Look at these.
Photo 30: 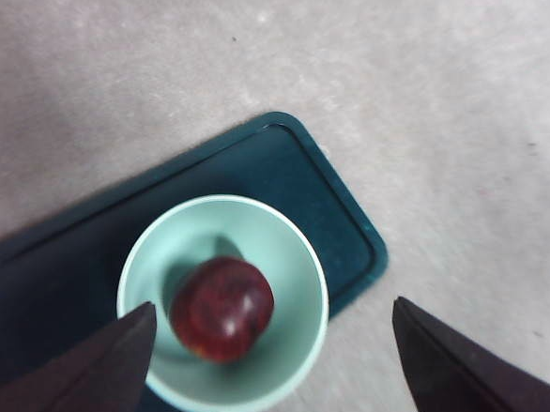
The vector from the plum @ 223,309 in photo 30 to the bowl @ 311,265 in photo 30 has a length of 64 mm.
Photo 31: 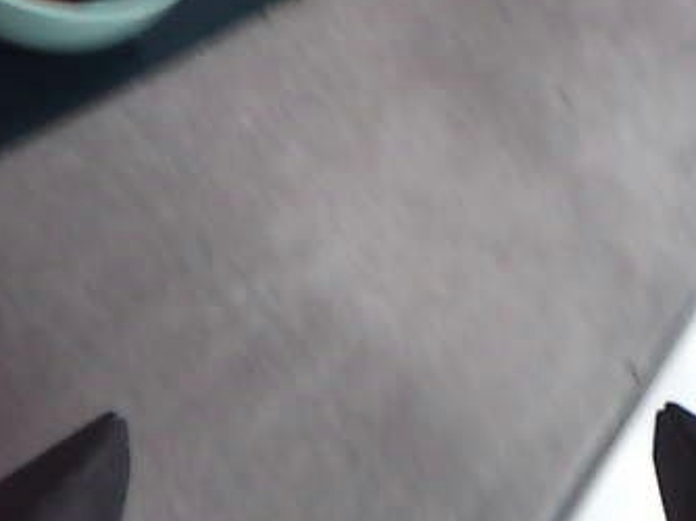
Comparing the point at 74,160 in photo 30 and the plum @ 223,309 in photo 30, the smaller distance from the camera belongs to the plum @ 223,309 in photo 30.
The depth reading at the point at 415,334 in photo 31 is 419 mm.
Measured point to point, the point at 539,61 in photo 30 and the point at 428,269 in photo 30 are 326 mm apart.
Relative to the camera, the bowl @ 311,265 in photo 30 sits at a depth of 273 mm.
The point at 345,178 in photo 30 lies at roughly 367 mm from the camera.
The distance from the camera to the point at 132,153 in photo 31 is 394 mm.
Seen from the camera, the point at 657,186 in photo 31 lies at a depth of 537 mm.
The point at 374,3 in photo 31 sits 495 mm from the camera.
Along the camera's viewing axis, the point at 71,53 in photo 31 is 397 mm out.
